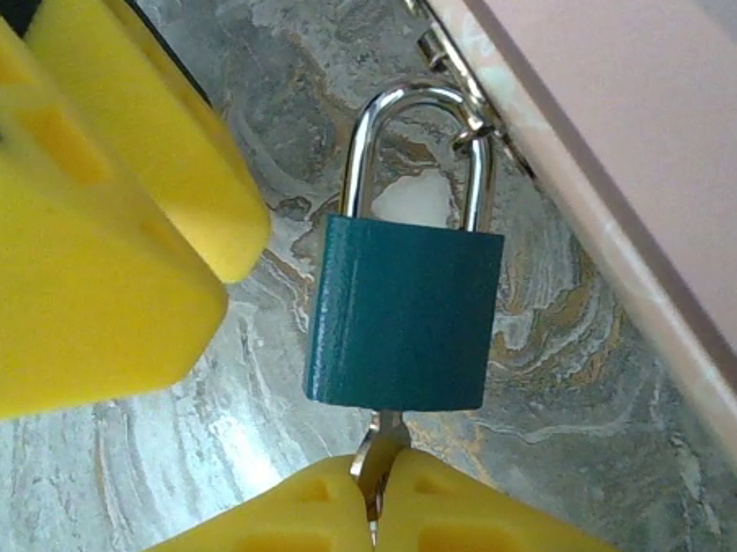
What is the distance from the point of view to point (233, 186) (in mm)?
120

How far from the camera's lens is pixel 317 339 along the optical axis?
0.285 feet

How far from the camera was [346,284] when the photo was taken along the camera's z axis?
0.279 ft

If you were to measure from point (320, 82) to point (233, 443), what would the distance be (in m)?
0.096

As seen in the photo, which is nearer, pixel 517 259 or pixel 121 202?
pixel 121 202

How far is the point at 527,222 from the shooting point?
13.8cm

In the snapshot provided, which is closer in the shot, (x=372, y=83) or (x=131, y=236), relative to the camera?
(x=131, y=236)

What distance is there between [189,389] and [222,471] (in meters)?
0.023

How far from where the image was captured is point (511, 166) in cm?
14.1

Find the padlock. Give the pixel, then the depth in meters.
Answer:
(403,316), 0.085 meters

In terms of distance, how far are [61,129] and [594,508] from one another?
11.1cm

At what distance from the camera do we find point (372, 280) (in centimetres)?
8.5

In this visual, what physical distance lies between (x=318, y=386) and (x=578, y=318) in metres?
0.066

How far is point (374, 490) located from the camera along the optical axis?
0.274 ft

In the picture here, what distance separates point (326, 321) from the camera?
86 mm

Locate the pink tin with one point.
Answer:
(693, 186)

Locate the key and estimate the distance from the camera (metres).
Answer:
(377, 450), 0.088 metres

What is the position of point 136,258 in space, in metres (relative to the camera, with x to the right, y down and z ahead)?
(-0.025, -0.002, 0.068)

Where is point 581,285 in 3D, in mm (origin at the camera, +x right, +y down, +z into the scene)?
(43, 2, 130)

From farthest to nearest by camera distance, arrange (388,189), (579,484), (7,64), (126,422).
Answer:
(126,422)
(388,189)
(579,484)
(7,64)
